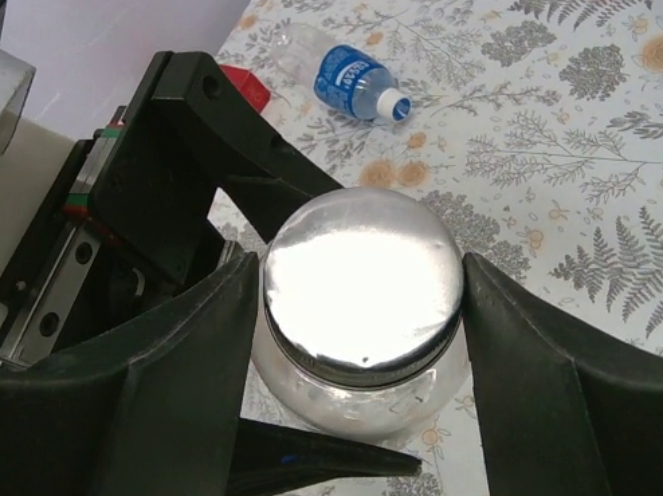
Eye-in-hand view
Judging by the image, how wide do you think the silver cap at (x=363, y=270) is? Give it in centimetres.
5.1 cm.

